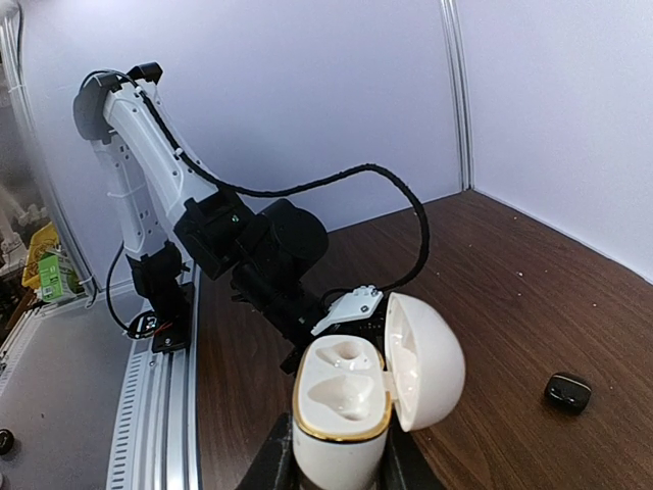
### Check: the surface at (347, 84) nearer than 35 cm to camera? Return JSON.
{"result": false}

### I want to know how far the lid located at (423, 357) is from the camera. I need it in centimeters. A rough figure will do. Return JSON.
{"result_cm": 7}

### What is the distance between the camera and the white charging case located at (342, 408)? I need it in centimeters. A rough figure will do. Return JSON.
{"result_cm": 7}

